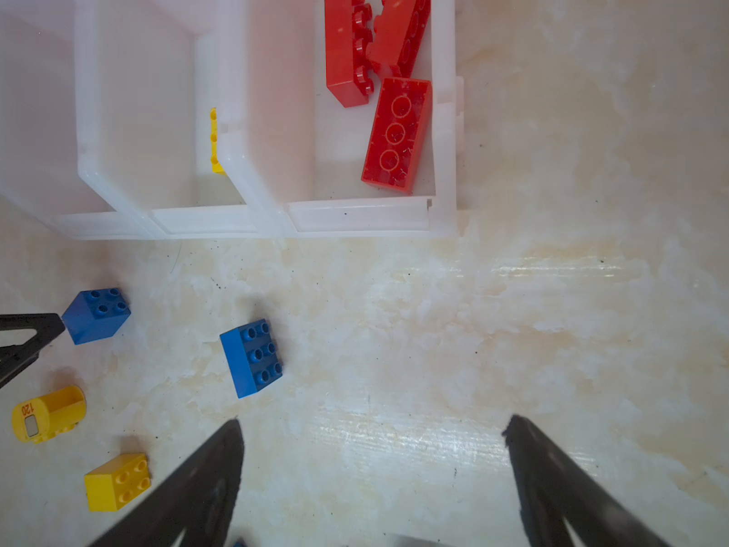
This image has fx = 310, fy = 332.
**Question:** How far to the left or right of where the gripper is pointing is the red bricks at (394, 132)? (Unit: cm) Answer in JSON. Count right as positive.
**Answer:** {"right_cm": 1.6}

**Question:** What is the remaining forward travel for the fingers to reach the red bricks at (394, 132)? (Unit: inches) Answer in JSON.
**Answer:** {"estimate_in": 6.1}

